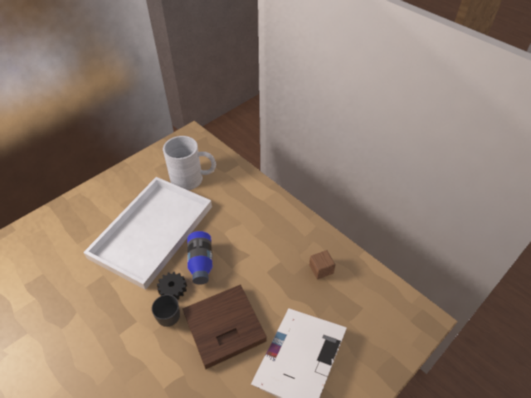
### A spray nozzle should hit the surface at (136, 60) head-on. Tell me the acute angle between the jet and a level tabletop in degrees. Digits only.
0

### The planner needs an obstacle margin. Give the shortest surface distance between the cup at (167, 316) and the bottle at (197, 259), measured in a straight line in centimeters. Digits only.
4.7

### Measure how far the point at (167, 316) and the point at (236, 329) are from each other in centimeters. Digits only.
13.2

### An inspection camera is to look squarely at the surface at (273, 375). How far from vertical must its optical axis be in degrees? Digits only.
12

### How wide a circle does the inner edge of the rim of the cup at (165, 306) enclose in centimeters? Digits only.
4.6

